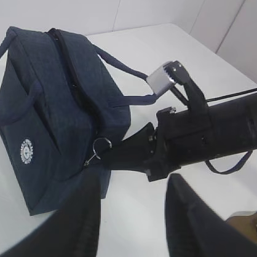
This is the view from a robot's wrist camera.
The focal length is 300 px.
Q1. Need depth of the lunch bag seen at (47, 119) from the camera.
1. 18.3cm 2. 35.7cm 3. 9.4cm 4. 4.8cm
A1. 2.

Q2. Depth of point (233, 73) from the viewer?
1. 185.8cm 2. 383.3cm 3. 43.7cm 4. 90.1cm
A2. 4.

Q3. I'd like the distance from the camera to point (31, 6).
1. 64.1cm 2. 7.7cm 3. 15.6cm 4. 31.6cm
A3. 1.

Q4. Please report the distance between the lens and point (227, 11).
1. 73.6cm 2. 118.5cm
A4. 2.

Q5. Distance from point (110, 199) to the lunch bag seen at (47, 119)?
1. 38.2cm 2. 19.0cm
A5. 2.

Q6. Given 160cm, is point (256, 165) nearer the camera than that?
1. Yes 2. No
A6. 1.

